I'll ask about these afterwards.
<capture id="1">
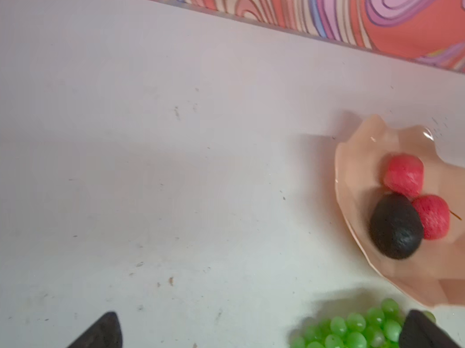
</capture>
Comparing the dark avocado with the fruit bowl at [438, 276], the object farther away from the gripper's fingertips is the fruit bowl.
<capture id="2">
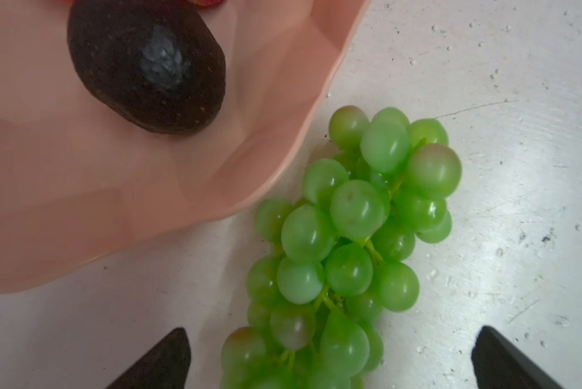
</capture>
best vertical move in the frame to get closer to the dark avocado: up
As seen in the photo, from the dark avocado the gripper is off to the right.
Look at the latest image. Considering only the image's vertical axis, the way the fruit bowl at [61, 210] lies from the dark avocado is down.
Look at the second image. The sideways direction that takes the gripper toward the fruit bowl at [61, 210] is left.
